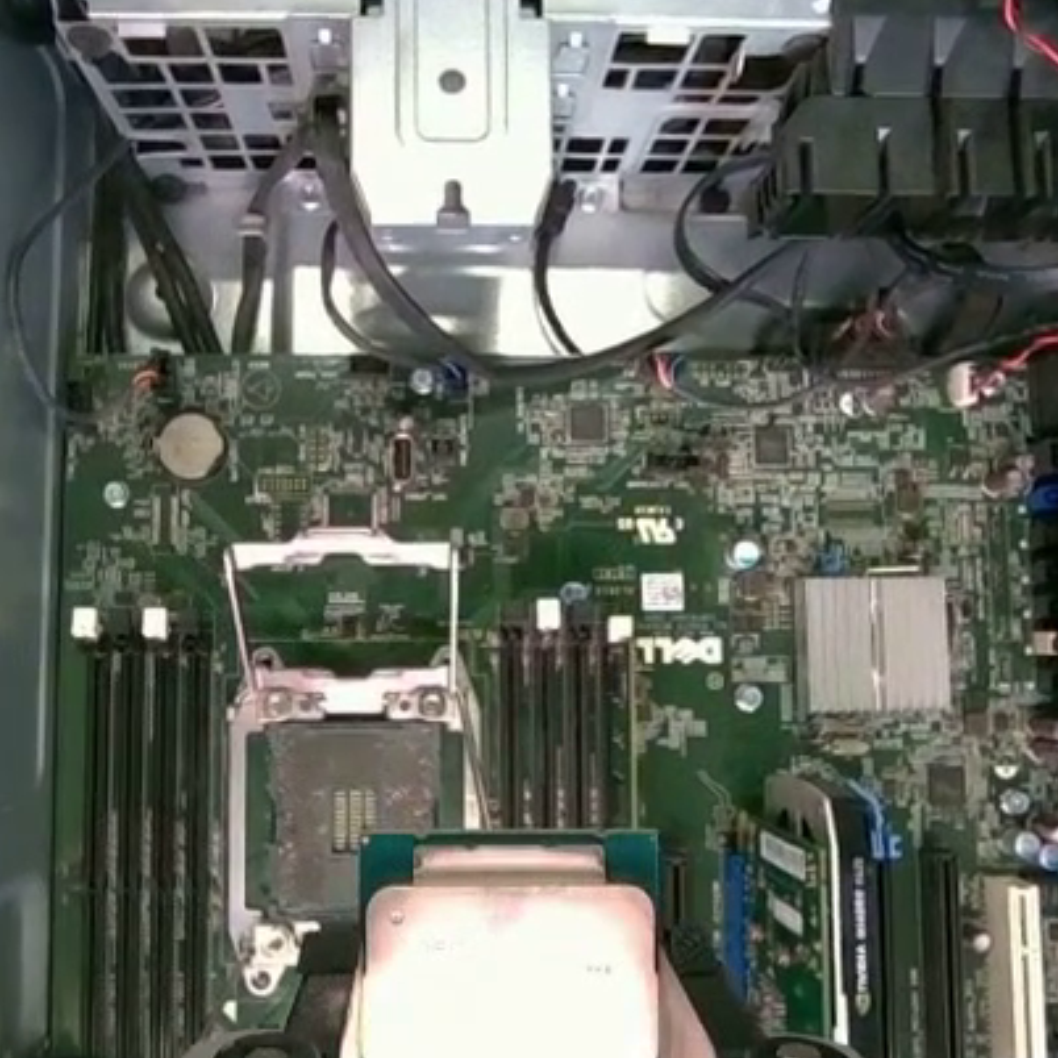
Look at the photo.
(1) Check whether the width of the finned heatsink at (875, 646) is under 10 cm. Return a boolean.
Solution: true
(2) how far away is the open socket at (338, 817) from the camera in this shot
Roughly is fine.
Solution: 31 cm, roughly.
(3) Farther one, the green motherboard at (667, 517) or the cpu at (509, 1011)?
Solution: That's the green motherboard.
